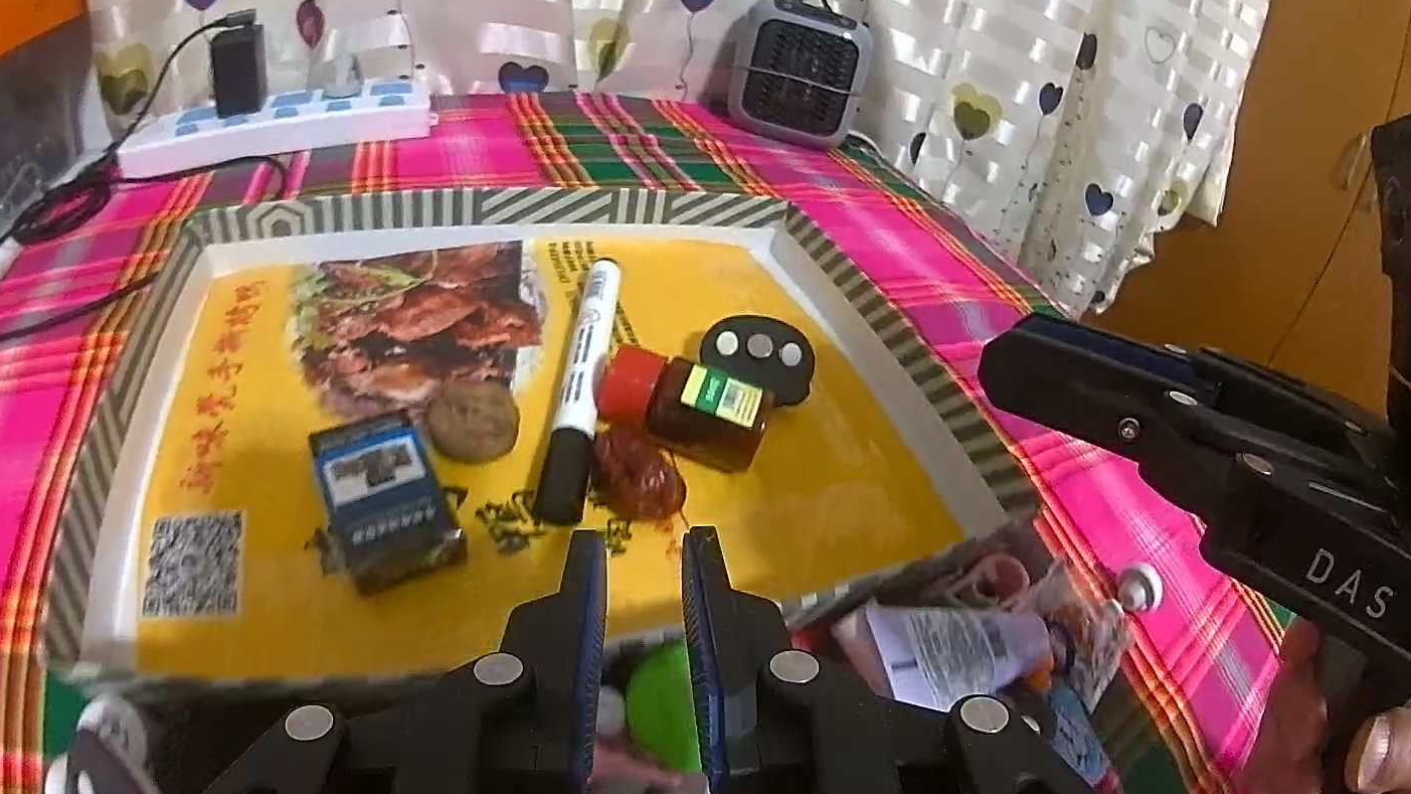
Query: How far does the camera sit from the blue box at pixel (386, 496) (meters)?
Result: Approximately 0.17 meters.
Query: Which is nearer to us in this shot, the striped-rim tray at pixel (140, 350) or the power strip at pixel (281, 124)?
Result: The striped-rim tray.
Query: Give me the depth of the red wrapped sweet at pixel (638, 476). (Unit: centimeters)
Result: Approximately 19 centimeters.
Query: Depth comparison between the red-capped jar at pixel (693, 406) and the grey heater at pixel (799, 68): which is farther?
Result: The grey heater.
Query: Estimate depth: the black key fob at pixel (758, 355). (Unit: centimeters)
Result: Approximately 24 centimeters.
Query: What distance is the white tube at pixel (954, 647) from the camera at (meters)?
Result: Approximately 0.15 meters.
